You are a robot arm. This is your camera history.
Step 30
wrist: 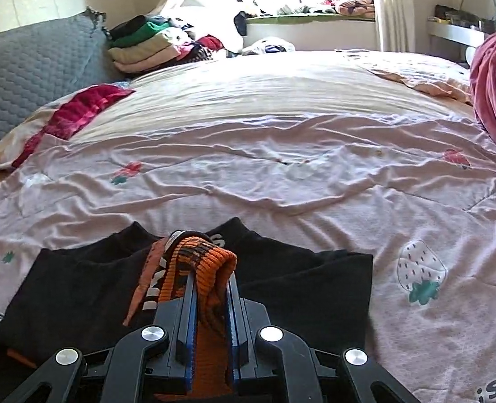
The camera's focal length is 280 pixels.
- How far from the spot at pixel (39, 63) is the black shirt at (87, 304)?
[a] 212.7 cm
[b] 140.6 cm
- b
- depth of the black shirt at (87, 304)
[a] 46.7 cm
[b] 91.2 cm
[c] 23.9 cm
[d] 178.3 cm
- c
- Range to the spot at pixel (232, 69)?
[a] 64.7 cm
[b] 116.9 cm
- b
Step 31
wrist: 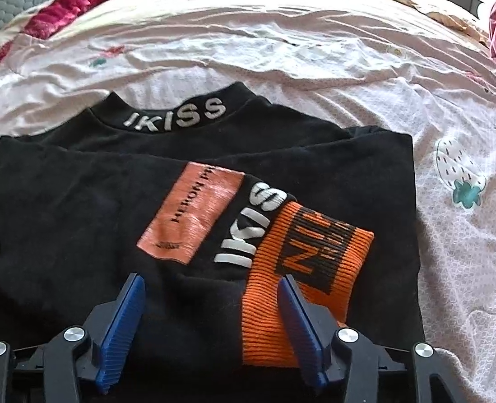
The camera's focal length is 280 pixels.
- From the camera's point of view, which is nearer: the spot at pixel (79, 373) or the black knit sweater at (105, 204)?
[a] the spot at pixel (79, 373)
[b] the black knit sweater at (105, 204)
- a
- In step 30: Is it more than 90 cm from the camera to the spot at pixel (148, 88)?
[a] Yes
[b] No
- a
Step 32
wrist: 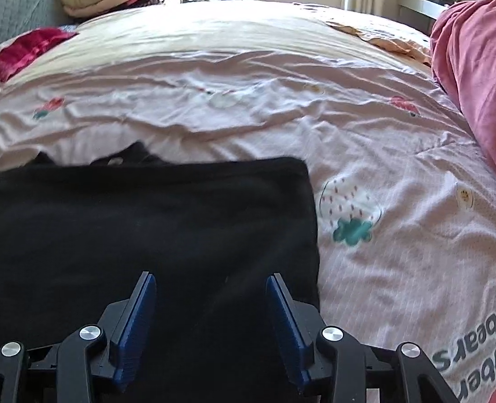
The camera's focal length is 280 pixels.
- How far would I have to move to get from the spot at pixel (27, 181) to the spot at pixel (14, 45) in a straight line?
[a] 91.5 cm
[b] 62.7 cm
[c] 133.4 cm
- a
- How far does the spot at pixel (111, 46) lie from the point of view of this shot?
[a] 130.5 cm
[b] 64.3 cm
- b
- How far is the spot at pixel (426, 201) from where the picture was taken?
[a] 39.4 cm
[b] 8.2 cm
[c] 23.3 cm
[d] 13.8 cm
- c
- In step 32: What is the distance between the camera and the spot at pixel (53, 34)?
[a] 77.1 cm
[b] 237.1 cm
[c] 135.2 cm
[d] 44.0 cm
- a
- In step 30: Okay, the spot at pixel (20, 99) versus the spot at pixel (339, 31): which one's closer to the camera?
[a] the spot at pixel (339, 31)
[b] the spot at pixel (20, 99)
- b
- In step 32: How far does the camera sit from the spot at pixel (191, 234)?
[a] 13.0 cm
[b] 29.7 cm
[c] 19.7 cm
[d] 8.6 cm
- c
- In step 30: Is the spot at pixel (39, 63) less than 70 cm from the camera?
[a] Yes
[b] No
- b
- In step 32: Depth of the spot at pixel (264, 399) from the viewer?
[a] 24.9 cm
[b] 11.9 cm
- b
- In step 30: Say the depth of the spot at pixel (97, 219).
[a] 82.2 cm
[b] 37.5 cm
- b
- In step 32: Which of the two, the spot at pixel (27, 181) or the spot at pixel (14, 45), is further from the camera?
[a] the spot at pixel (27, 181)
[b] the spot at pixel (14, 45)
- b
